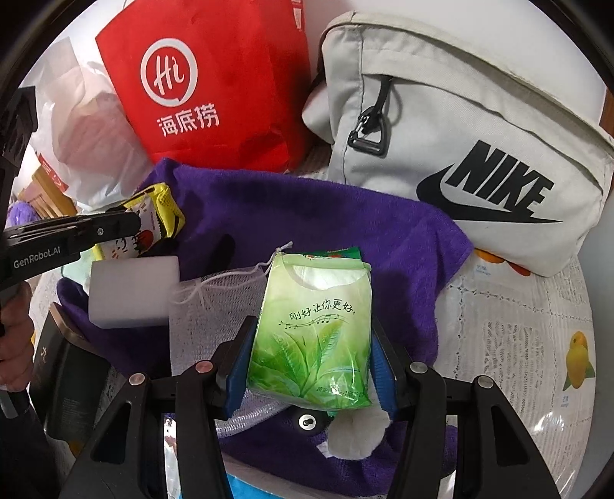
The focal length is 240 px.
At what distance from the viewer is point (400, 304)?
0.145 meters

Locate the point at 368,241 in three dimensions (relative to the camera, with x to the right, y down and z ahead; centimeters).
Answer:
(4.5, -1.6, 18.7)

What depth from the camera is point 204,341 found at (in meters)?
0.127

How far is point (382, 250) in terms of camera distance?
17.7 cm

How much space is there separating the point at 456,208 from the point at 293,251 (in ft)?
0.450

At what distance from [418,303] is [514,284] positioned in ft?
0.421

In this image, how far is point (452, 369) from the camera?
0.135 m

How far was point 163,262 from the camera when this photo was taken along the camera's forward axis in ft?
0.520

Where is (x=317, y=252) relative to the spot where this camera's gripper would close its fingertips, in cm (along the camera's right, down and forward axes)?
(0.3, -4.3, 6.2)

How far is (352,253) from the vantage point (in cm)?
18.5

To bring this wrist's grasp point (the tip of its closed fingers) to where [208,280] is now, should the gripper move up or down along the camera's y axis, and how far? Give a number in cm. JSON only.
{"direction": "up", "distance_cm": 2.3}

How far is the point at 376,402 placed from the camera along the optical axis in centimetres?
9.5

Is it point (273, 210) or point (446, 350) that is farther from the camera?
point (273, 210)

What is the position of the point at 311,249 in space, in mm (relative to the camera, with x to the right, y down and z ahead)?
(0, -10, 195)

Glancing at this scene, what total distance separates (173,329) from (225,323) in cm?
3.8

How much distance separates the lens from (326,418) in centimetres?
11.8

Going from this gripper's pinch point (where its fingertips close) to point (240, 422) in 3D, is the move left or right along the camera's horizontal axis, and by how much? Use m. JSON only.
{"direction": "left", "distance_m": 0.038}

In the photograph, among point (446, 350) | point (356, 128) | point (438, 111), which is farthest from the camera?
point (356, 128)

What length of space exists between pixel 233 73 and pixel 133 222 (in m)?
0.155

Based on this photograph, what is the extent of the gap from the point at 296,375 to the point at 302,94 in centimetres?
25.8

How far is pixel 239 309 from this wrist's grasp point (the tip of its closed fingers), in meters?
0.051

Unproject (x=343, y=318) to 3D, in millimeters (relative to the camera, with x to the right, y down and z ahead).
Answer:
(14, 25, 101)

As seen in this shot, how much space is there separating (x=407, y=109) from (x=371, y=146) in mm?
42

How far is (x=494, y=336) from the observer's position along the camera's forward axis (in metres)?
0.142

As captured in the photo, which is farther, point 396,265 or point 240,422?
point 396,265

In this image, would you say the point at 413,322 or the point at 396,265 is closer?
the point at 413,322

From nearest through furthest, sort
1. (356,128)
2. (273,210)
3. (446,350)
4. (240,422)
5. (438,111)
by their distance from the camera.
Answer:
(240,422), (438,111), (446,350), (356,128), (273,210)
